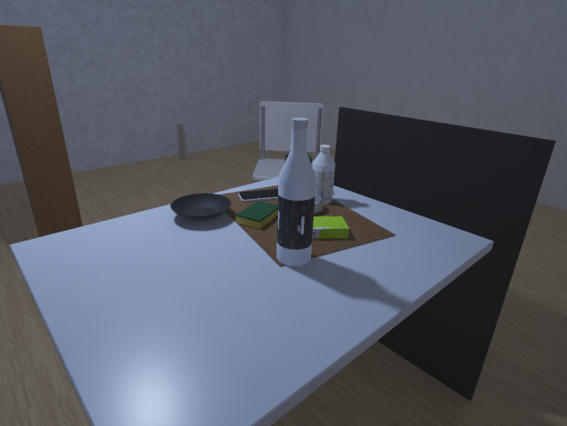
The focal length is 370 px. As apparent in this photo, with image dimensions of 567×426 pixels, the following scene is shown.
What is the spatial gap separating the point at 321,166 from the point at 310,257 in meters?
0.350

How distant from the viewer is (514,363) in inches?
60.58

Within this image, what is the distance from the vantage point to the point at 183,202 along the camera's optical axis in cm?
104.0

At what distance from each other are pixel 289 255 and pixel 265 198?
376 mm

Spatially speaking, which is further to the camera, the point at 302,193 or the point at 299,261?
the point at 299,261

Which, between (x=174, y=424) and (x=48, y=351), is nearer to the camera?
(x=174, y=424)

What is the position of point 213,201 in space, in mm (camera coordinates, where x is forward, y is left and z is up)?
(1066, 203, 34)

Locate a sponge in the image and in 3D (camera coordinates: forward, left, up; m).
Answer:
[257, 215], at (0.961, 0.068, -0.006)

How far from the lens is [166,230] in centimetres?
93.2

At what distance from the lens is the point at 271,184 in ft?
4.182

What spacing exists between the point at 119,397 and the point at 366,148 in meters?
1.186

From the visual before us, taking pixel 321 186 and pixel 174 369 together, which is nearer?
pixel 174 369

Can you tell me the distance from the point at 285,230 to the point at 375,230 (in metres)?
0.306

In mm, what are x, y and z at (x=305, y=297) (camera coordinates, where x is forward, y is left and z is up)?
(693, -41, -158)

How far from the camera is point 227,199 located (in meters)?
1.042

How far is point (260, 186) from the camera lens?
1.247m

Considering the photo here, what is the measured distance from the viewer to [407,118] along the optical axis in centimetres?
126.7

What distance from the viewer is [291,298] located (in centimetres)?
68.9

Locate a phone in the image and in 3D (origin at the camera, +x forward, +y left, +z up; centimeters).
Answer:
[259, 195], at (114.0, 7.5, 5.3)

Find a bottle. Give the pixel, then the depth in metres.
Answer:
(324,174), 1.075 metres
